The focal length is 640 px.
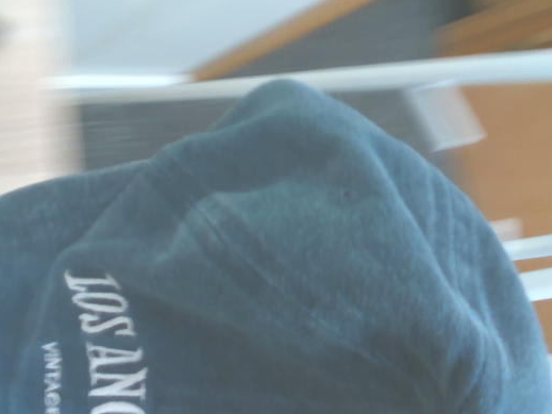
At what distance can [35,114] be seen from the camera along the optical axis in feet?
1.52

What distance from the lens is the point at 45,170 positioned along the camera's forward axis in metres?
0.46

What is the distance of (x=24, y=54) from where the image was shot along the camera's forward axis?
46.2 cm

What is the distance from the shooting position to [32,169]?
18.06 inches
